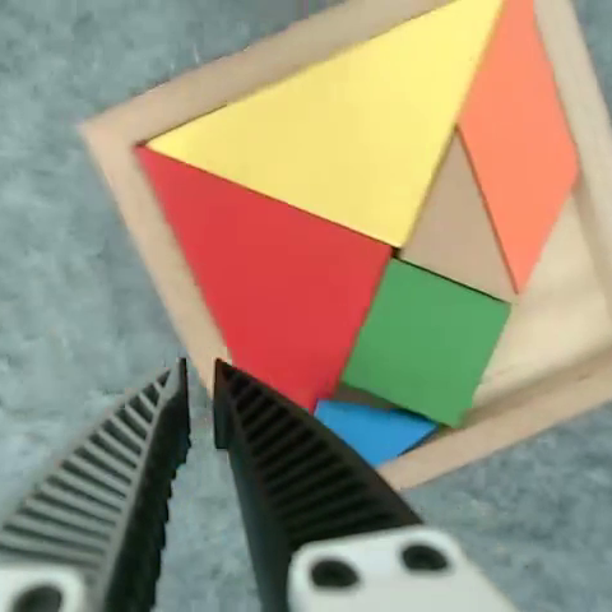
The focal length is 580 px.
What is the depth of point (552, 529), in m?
0.167
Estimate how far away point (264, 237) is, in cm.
14.1
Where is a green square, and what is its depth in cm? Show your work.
Pixel: (427, 335)
Opposite edges: (399, 405), (452, 281)
Span in the image = √((452 - 399)² + (405 - 281)²) = 135 px
Actual span ≈ 3.4 cm
Depth = focal length · actual span / span in the image = 580 · 3.4 / 135 = 14.6 cm
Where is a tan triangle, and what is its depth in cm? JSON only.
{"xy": [458, 225], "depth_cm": 14.3}
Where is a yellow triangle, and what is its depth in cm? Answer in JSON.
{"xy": [349, 126], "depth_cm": 13.7}
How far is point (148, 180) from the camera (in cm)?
13.8
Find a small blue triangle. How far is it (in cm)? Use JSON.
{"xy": [375, 427], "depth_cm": 15.3}
